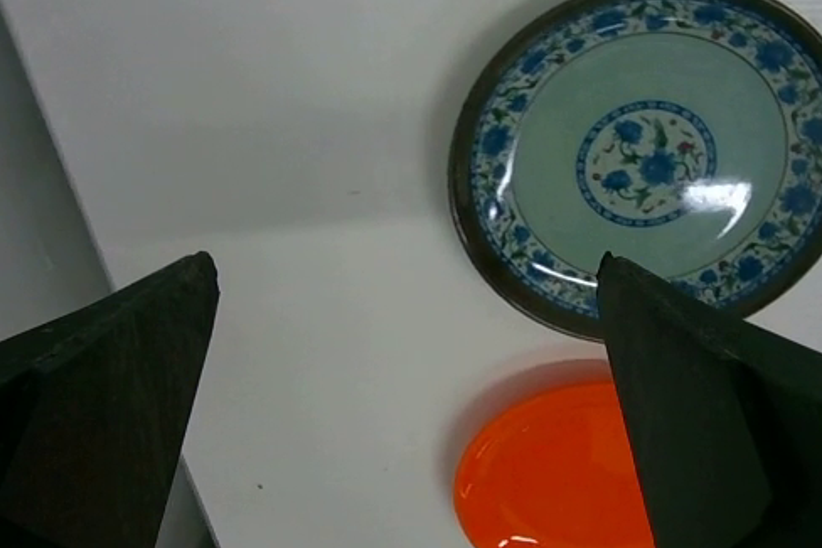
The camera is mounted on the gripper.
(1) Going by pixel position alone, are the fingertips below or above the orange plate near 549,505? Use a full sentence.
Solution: The fingertips appear above the orange plate near 549,505 in the 2D image.
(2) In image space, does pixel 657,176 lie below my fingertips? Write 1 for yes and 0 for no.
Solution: 0.
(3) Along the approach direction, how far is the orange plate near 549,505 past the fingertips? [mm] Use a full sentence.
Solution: In the pointing direction, the distance still to close between the jaws and the orange plate near 549,505 is 12 millimetres.
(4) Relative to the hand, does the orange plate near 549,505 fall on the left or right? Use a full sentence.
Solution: In the photo, the orange plate near 549,505 is found to the right of the gripper.
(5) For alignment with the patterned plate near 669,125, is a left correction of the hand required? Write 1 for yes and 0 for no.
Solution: 0
